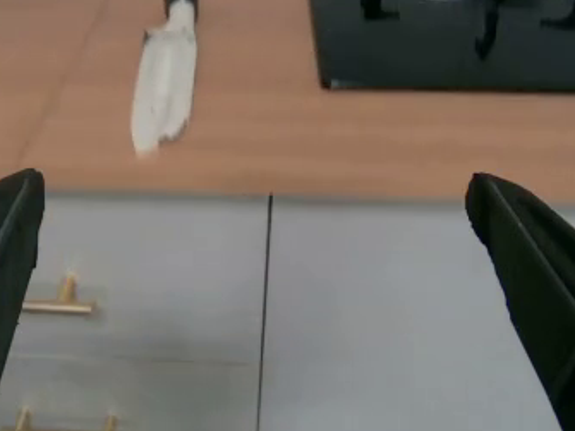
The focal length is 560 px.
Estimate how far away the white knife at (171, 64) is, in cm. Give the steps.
True size ≈ 3.7 cm
Edge pixels: (142, 61), (195, 67)
Size in the image = √((195 - 142)² + (67 - 61)²) = 53 px
Distance = focal length · true size / size in the image = 560 · 3.7 / 53 = 39.1 cm
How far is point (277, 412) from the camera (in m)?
0.640
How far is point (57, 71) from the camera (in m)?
0.405
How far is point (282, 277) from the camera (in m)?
0.427
